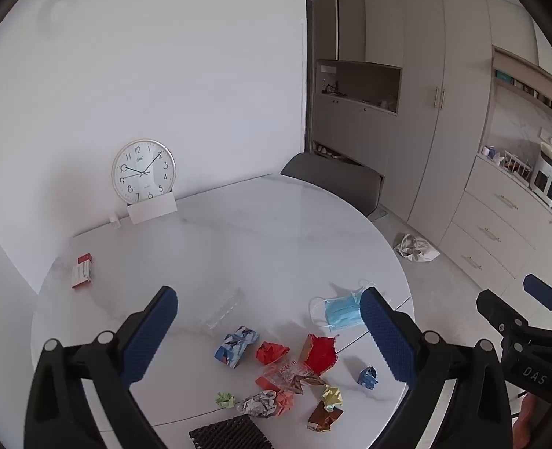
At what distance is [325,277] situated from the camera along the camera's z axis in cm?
58.6

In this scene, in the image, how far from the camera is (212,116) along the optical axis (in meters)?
0.78

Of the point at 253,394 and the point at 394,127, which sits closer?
the point at 253,394

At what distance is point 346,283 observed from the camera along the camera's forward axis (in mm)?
568

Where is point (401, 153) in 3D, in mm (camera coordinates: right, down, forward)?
(1139, -646, 1744)

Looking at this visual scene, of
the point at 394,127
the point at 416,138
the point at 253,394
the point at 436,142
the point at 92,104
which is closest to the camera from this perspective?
the point at 253,394

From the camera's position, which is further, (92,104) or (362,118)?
(362,118)

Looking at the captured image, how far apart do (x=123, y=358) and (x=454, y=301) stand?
192.7cm

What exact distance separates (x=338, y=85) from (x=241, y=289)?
2.76 m

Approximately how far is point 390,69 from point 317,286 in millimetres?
2151

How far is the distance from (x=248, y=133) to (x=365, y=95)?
188.2 centimetres

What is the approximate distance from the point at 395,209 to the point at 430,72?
53.29 inches

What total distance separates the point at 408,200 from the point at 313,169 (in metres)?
1.34

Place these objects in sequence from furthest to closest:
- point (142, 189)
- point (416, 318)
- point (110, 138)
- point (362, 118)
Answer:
point (362, 118)
point (416, 318)
point (142, 189)
point (110, 138)

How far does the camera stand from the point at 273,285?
1.856 ft

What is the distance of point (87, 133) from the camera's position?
1.786ft

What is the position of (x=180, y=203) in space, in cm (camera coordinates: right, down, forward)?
(-39.2, -8.6, 86.6)

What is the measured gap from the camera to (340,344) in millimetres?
435

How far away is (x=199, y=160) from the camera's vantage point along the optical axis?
854mm

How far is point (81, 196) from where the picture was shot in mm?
642

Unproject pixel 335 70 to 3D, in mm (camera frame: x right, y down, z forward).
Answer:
(761, -1947, 2303)

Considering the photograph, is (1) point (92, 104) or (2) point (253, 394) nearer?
(2) point (253, 394)

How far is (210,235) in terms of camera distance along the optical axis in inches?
28.15
